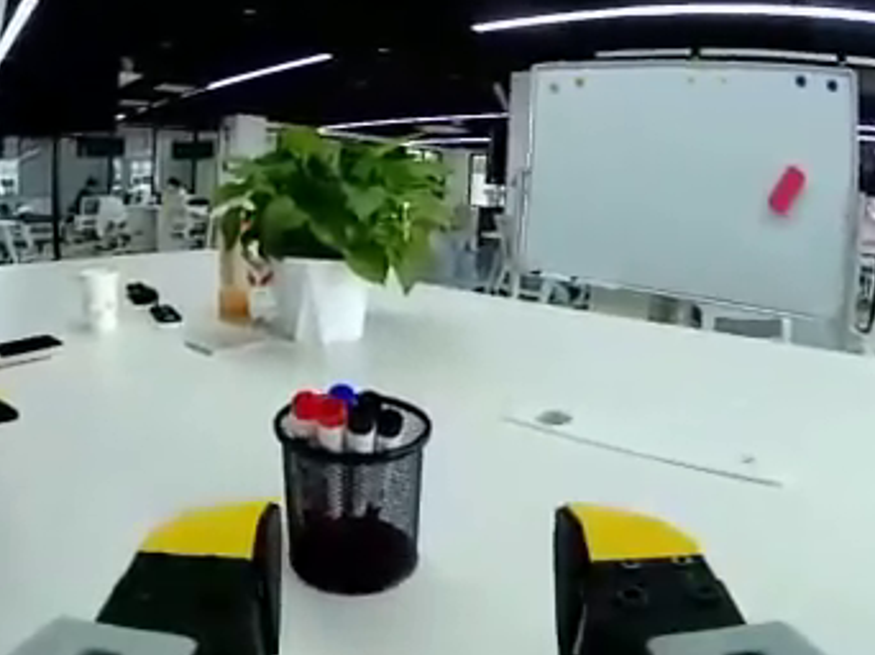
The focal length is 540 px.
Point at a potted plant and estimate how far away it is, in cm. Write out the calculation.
Pixel: (344, 216)
Edge pixels: (282, 135), (383, 282)
Apparent size = sqrt((383 - 282)^2 + (282 - 135)^2) = 178 px
Physical size ≈ 25.8 cm
Depth = focal length * physical size / apparent size = 540 * 25.8 / 178 = 78.3 cm
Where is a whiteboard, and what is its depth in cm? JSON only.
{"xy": [656, 165], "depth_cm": 121.9}
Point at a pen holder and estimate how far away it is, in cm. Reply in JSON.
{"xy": [349, 500], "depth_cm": 26.7}
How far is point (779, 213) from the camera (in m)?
1.015
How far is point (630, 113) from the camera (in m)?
1.252
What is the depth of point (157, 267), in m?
1.499
